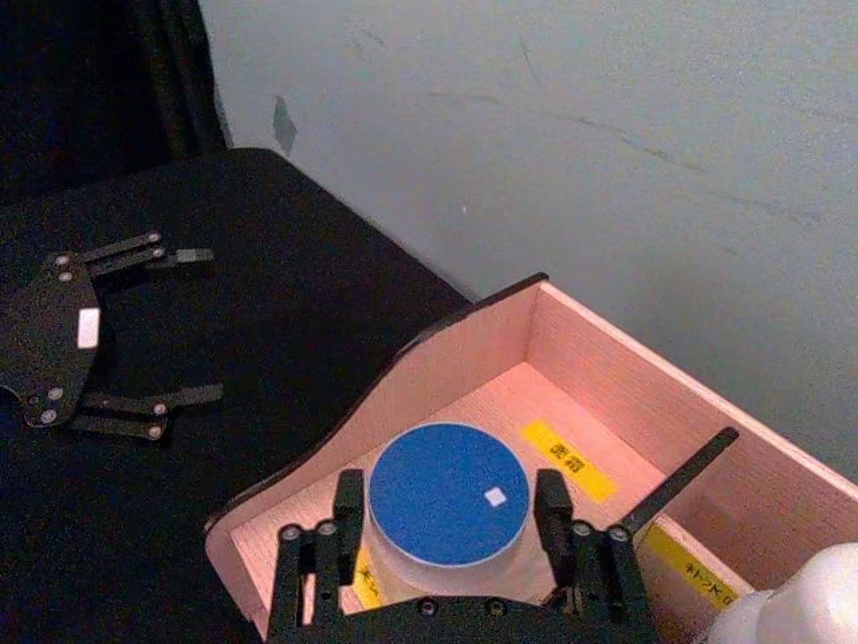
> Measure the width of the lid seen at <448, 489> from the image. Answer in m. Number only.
0.046
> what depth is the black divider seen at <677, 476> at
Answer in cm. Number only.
18.5
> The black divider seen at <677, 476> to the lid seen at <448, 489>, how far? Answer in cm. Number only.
8.9
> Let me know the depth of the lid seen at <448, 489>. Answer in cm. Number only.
15.3
